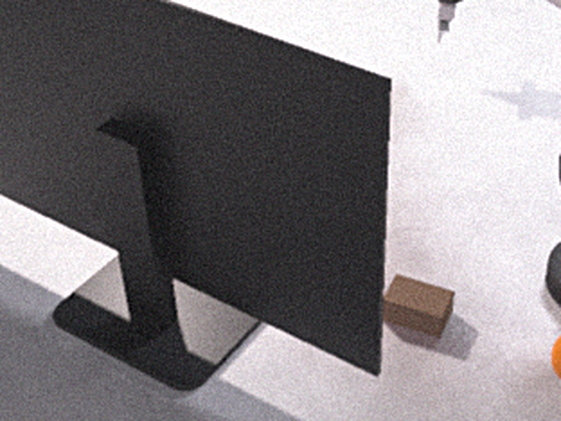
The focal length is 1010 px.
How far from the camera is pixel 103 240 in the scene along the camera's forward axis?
4.026ft

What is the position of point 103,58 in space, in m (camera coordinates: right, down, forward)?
(-0.175, -0.152, 1.028)

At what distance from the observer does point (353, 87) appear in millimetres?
844

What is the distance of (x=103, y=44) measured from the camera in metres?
1.015

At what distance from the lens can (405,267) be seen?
1285mm

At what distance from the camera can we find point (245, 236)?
1.056 metres

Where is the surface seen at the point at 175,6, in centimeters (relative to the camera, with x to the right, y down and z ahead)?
(-9.4, -18.5, 92.2)

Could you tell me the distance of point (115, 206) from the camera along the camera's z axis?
3.665ft

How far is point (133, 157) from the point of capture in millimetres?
1046

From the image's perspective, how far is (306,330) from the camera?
3.564 ft

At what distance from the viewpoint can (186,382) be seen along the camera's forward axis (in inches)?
45.33

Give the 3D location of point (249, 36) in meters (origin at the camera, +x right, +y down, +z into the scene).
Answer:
(-0.027, -0.152, 0.886)
